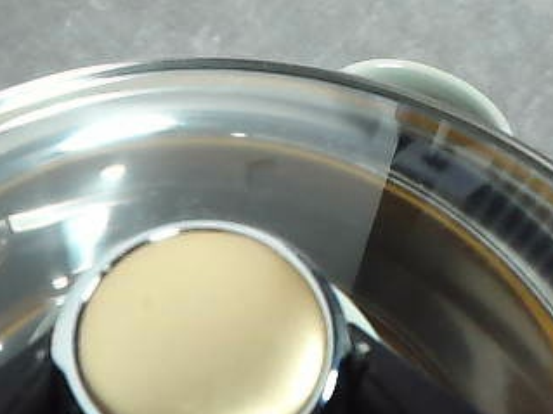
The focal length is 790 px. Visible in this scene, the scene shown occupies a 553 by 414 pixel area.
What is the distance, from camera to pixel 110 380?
0.104 m

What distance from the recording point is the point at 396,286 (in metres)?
0.226

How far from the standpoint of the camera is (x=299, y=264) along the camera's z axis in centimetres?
11.7

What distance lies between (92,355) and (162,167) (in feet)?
0.389

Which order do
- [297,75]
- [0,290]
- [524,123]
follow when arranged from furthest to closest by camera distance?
1. [524,123]
2. [297,75]
3. [0,290]

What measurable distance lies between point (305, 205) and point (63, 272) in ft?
0.233

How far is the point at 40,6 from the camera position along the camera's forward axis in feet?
1.454

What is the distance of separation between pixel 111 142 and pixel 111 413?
0.126m

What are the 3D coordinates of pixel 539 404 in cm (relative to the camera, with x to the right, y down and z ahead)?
(6.5, 4.9, 20.6)

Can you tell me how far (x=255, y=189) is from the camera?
0.741 ft

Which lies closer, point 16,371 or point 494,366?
point 16,371

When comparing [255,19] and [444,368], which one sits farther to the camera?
[255,19]

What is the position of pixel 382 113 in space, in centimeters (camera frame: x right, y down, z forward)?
(2.9, -2.6, 22.3)

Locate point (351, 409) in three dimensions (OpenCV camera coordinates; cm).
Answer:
(1.1, 3.0, 11.7)

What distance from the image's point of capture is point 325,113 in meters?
0.225

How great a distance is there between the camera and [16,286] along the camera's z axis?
0.680 feet

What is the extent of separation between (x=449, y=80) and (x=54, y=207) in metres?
0.147

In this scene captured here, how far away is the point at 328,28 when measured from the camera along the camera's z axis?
1.517 ft

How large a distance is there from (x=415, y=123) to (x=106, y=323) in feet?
0.433

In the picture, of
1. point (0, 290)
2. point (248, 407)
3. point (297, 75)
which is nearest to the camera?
point (248, 407)

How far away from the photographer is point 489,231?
0.209m

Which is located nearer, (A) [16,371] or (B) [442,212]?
(A) [16,371]
